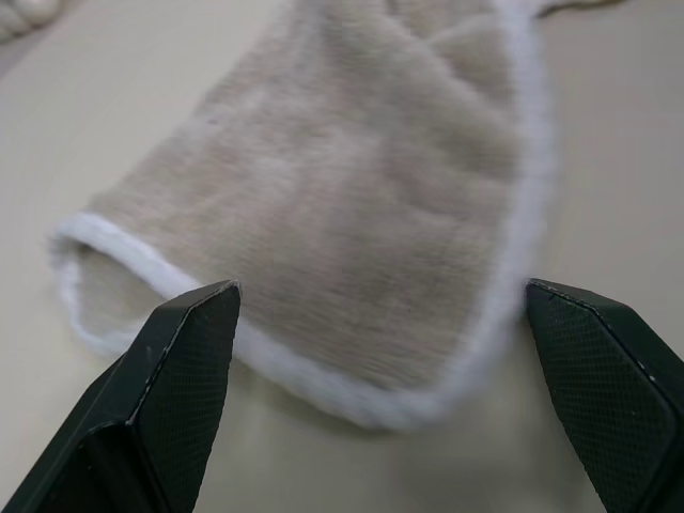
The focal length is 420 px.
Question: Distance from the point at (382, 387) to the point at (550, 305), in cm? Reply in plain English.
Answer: The point at (550, 305) and the point at (382, 387) are 3.9 cm apart.

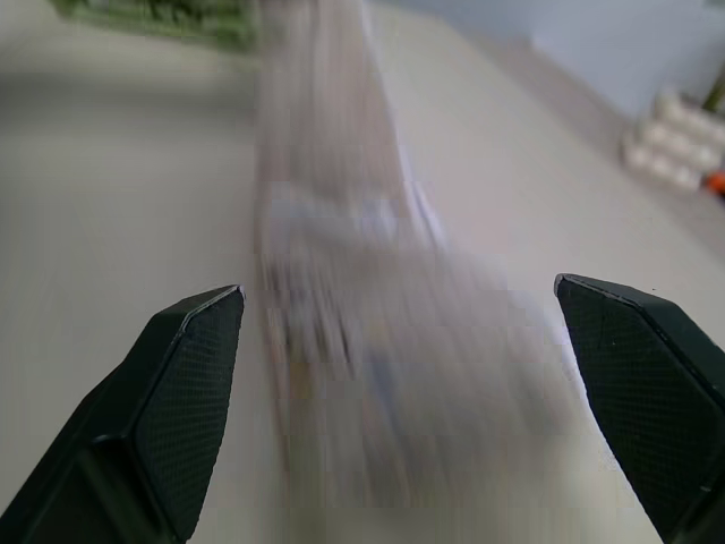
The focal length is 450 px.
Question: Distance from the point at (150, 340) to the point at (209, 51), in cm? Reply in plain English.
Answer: The point at (209, 51) and the point at (150, 340) are 36.2 cm apart.

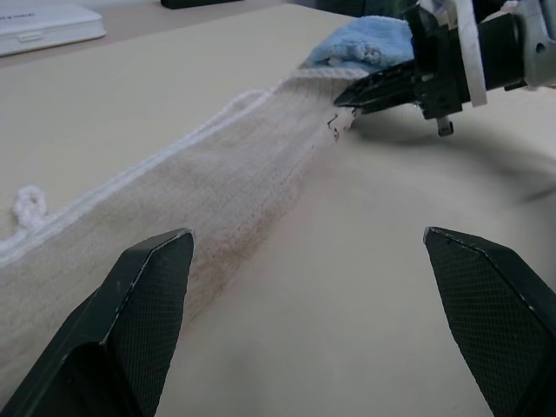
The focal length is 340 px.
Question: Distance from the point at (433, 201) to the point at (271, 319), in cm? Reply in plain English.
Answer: The point at (271, 319) and the point at (433, 201) are 13.9 cm apart.

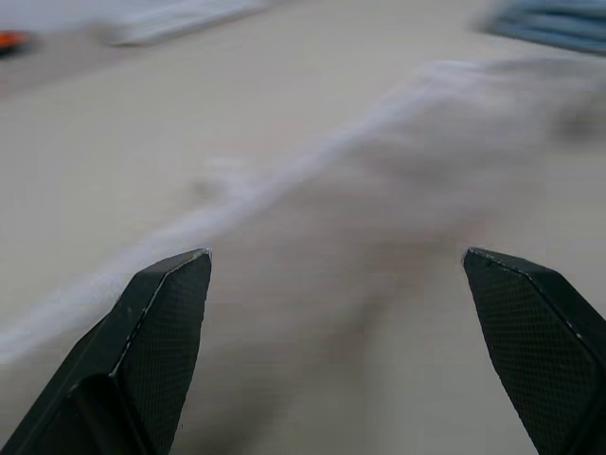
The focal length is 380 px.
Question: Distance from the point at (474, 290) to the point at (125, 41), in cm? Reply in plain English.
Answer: The point at (125, 41) and the point at (474, 290) are 48.3 cm apart.

